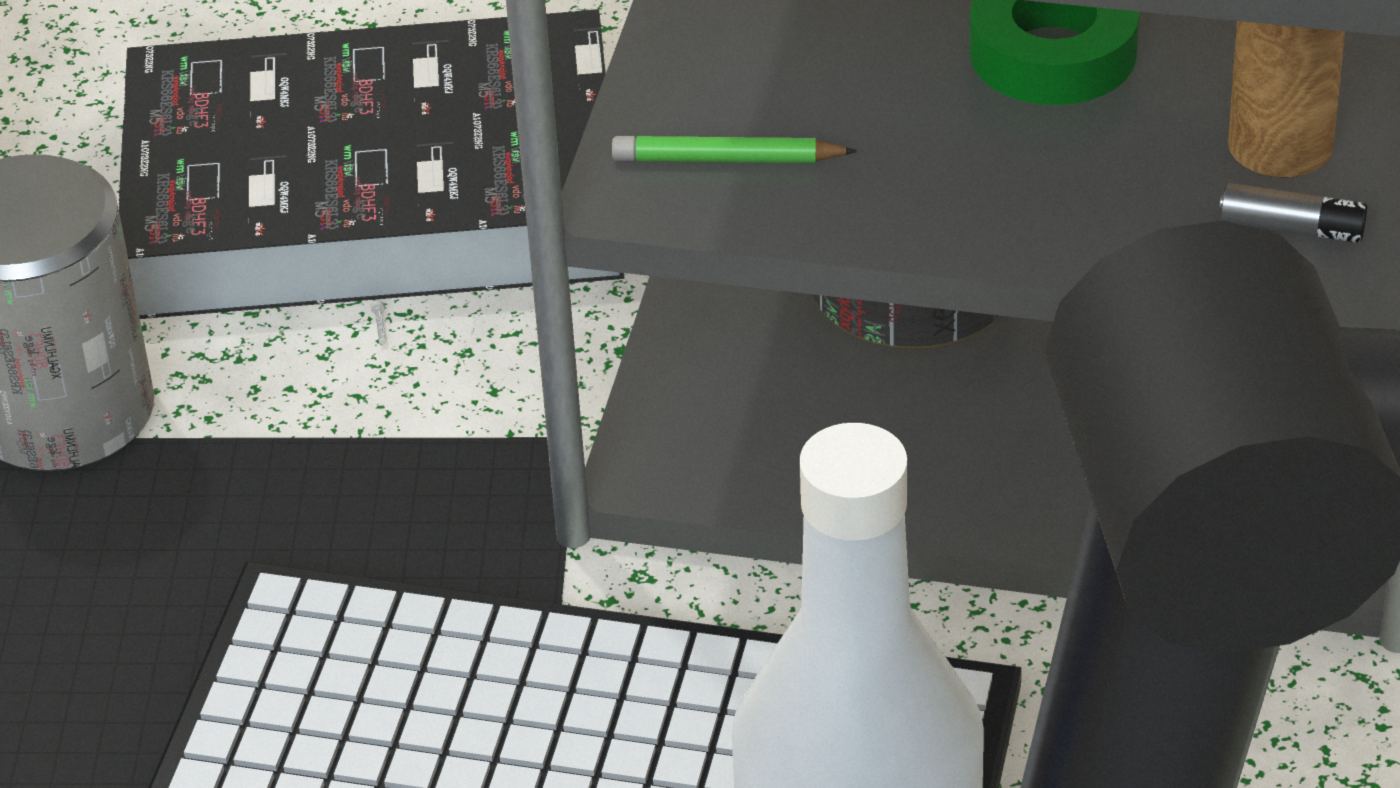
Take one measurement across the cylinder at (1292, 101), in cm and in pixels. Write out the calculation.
True size ≈ 3.8 cm
Edge pixels: (1231, 96), (1337, 106)
Size in pixels = √((1337 − 1231)² + (106 − 96)²) = 106 px
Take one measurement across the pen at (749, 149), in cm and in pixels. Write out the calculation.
True size ≈ 8.9 cm
Edge pixels: (612, 148), (855, 151)
Size in pixels = √((855 − 612)² + (151 − 148)²) = 243 px
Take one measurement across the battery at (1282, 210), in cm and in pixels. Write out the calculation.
True size ≈ 5.1 cm
Edge pixels: (1220, 201), (1364, 223)
Size in pixels = √((1364 − 1220)² + (223 − 201)²) = 146 px
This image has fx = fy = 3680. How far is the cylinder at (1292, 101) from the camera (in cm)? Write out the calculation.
Distance from the camera = focal length × true size / size in pixels = 3680 × 3.8 / 106 = 131.9 cm
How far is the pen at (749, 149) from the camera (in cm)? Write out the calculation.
Distance from the camera = focal length × true size / size in pixels = 3680 × 8.9 / 243 = 134.8 cm
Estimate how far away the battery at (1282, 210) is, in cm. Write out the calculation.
Distance from the camera = focal length × true size / size in pixels = 3680 × 5.1 / 146 = 128.5 cm
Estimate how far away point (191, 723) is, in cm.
135.2
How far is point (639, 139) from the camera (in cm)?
135.0
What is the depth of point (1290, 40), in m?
1.291
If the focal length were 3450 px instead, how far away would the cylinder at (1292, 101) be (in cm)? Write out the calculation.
Distance from the camera = focal length × true size / size in pixels = 3450 × 3.8 / 106 = 123.7 cm
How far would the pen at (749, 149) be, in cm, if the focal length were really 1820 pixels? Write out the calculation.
Distance from the camera = focal length × true size / size in pixels = 1820 × 8.9 / 243 = 66.7 cm
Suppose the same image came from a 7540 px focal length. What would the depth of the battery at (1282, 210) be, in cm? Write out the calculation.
Distance from the camera = focal length × true size / size in pixels = 7540 × 5.1 / 146 = 263.4 cm
